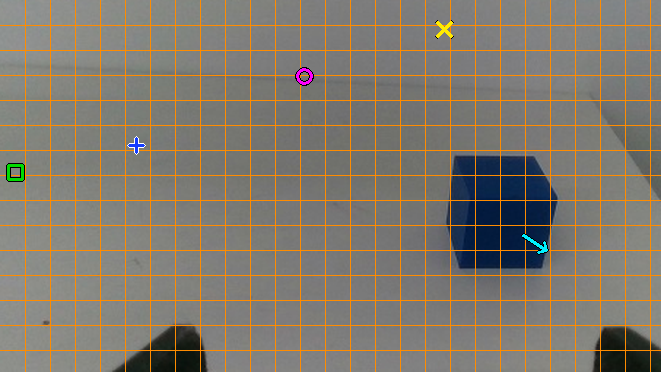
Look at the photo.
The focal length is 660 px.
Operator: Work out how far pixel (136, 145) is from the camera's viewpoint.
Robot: approx. 51.0 centimetres
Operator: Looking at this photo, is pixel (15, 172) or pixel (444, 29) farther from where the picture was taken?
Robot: pixel (444, 29)
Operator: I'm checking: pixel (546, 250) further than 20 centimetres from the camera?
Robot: yes
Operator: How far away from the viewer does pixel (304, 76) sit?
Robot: approx. 65.8 centimetres
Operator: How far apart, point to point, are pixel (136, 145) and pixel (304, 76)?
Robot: approx. 20.6 centimetres
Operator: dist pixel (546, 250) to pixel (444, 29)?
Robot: approx. 27.7 centimetres
